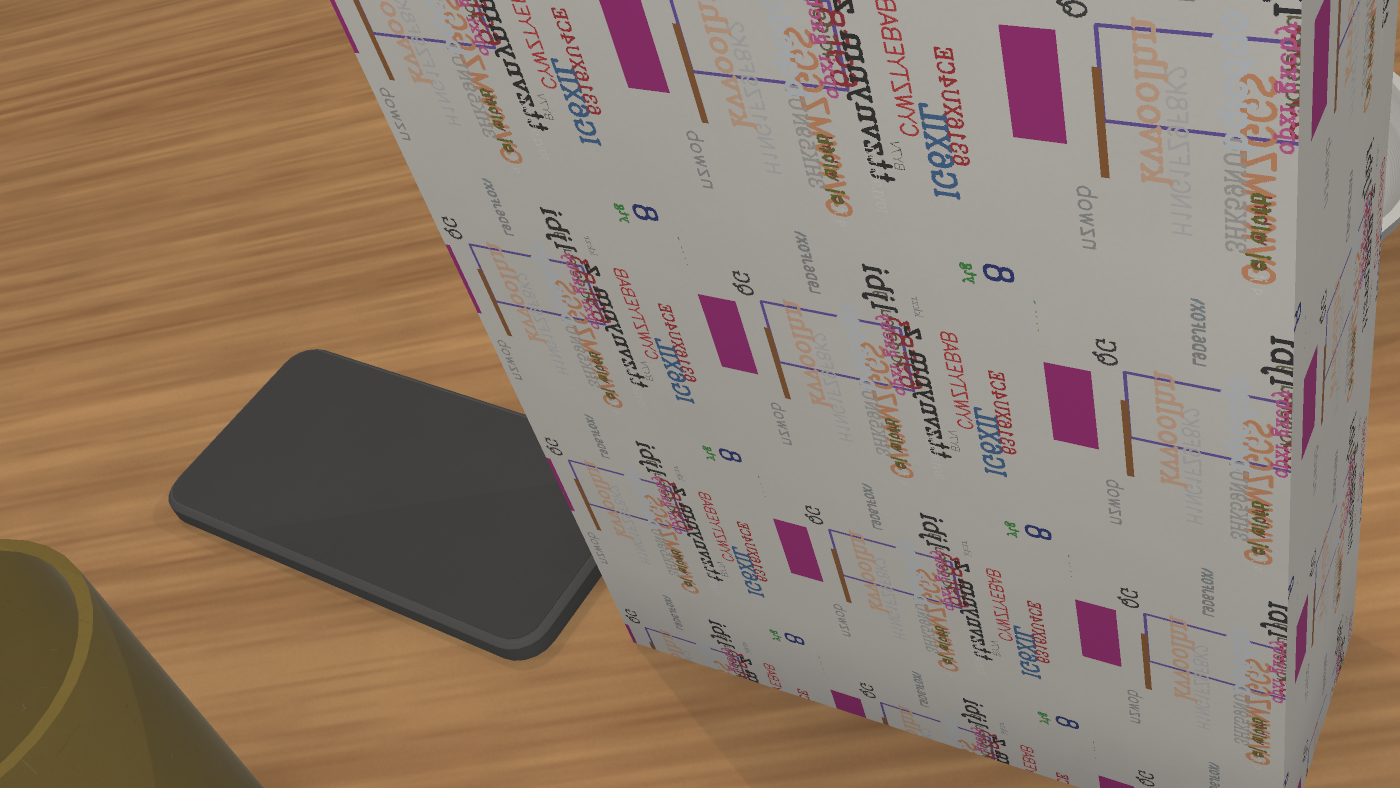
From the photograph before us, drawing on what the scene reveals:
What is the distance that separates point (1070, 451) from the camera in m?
0.266

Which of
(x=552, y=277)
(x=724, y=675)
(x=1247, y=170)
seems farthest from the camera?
(x=724, y=675)

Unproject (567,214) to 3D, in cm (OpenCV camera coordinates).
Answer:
(-2.3, -3.1, 28.4)

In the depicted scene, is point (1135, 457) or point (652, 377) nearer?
point (1135, 457)

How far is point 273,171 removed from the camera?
0.591 metres

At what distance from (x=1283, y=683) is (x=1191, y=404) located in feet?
0.231

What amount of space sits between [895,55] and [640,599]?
19.3 cm

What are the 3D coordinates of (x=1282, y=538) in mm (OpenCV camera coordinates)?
(92, 23, 257)

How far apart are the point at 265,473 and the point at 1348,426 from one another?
30.1cm

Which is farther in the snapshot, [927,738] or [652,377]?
[927,738]

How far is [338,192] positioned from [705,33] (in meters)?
0.360

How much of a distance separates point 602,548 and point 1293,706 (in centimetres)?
15.3

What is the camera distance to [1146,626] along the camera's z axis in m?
0.292

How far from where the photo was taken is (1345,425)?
0.285 m

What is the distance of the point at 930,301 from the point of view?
25.5 centimetres

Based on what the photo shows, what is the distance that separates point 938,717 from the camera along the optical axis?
1.169 ft

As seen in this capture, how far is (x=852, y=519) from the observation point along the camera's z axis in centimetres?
31.3

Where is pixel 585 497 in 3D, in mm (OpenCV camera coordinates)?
(-25, 23, 360)

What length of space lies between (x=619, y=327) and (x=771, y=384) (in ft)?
0.103

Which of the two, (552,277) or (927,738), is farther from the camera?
(927,738)

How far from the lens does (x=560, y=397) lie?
33.3 cm

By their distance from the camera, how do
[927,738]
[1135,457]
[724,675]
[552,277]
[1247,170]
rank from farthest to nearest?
[724,675], [927,738], [552,277], [1135,457], [1247,170]

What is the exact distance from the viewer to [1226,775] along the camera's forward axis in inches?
12.47
